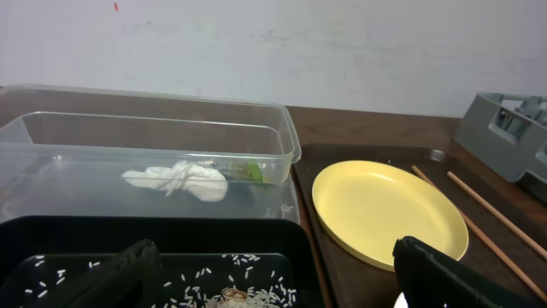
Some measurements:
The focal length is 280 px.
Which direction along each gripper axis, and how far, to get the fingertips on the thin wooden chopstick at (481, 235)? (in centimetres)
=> Right by 25.4 centimetres, down by 16.6 centimetres, forward by 18.9 centimetres
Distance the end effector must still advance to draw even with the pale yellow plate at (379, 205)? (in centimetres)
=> ~22.8 centimetres
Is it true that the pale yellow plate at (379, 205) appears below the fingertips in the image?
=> Nope
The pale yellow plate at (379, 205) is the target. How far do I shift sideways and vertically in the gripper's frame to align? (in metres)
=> Right by 0.137 metres, down by 0.150 metres
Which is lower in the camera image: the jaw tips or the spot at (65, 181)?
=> The jaw tips
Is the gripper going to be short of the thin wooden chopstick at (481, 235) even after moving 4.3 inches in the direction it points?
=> Yep
